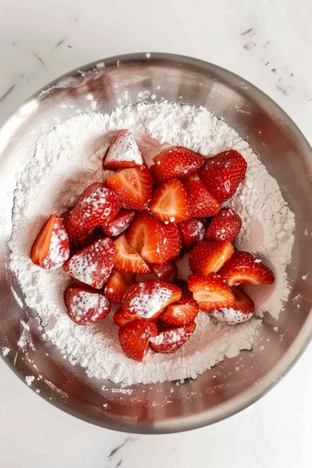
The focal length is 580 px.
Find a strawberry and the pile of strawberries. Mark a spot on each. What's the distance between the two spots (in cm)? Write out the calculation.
Strawberry: pixel (150, 298), depth ≈ 32.0 cm
Pile of strawberries: pixel (150, 246), depth ≈ 33.0 cm
Gap across the image ≈ 2.8 cm
Depth gap = 33.0 - 32.0 = 1.0 cm
Straight-line distance = √(gap across the image² + depth gap²) = √(2.8² + 1.0²) = 3.0 cm
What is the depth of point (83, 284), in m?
0.335
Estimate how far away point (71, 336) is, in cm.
32.5
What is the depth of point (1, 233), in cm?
31.6
